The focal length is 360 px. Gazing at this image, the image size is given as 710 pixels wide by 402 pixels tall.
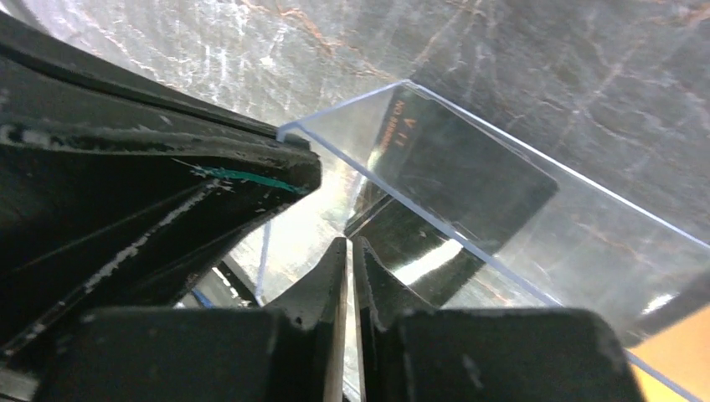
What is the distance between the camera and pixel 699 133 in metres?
0.10

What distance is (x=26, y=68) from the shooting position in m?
0.06

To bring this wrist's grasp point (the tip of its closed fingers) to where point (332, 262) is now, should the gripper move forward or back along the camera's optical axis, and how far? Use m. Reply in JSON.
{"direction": "back", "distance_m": 0.039}

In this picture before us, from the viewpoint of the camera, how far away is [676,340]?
125 mm

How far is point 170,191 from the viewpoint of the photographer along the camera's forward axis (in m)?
0.08

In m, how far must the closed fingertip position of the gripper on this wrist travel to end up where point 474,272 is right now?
0.06

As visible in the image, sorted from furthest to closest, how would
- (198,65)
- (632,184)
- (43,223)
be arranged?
(198,65) > (632,184) > (43,223)

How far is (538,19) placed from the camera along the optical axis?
0.11m

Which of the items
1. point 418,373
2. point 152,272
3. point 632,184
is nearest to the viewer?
point 418,373

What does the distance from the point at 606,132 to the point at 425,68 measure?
6.3 centimetres

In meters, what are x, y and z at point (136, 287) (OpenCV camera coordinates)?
(-0.052, 0.020, 0.086)

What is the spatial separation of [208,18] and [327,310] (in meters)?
0.18

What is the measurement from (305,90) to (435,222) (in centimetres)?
8.7

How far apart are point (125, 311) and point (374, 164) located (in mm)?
138

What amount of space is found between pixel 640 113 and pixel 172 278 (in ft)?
0.45

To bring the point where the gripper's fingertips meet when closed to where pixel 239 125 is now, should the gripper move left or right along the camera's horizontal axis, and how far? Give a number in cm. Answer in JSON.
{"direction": "left", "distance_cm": 2.8}

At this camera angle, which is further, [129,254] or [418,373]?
[129,254]

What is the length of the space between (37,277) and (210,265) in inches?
1.42

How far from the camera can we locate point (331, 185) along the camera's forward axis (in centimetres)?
19.0

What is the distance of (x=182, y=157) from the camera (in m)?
0.07

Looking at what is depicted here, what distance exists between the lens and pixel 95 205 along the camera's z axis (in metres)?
0.07

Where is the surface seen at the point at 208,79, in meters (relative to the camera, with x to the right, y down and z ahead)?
(-0.085, -0.072, 0.211)

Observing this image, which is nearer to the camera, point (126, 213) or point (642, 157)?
point (126, 213)

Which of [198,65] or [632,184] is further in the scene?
[198,65]

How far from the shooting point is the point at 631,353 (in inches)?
5.33

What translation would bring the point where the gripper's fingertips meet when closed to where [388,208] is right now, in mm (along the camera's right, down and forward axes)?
(18, -14, 24)

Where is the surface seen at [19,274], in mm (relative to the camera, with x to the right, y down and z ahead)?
(-62, 13, 66)
